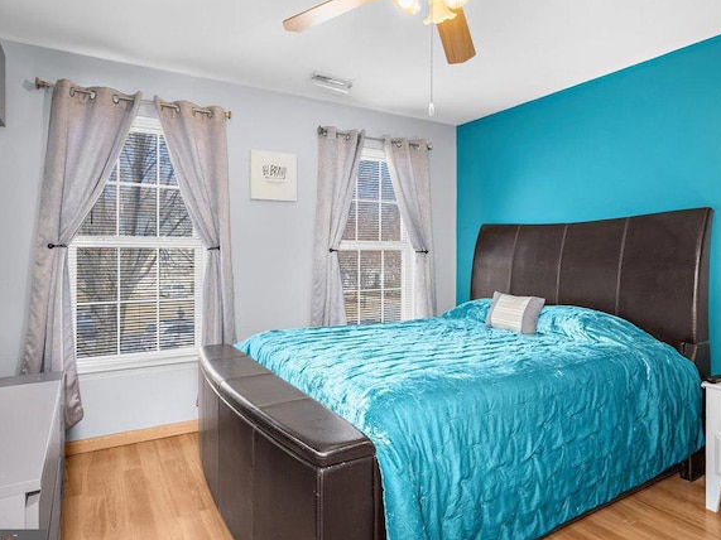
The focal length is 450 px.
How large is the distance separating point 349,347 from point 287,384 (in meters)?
0.52

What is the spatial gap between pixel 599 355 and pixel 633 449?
0.47 metres

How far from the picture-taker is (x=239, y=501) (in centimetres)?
188

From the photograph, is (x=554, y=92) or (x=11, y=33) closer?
(x=11, y=33)

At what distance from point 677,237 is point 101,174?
3.69 m

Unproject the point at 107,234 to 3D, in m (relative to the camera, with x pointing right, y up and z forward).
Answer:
(-1.75, 0.25, 3.10)

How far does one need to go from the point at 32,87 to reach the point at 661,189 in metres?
4.16

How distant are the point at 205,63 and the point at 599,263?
3.10 meters

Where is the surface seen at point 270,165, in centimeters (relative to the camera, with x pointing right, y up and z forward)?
(-73, 85, 364)

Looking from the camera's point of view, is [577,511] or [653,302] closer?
[577,511]

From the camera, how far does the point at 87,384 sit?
3.02 m

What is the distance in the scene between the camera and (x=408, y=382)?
182cm

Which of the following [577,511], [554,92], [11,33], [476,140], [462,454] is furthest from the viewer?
[476,140]

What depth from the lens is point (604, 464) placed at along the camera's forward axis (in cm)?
218

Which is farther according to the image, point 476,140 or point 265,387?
point 476,140

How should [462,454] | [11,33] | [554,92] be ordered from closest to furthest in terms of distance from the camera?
[462,454], [11,33], [554,92]

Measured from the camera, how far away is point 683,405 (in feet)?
8.22

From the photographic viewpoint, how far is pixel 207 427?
238 cm

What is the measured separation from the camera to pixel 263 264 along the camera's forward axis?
3660 millimetres

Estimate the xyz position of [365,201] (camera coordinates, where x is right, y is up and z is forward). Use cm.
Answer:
(5, 65, 423)

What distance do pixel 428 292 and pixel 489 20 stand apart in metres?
2.47

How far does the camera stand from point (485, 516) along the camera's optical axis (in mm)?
1744

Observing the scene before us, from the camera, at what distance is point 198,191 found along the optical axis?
329cm
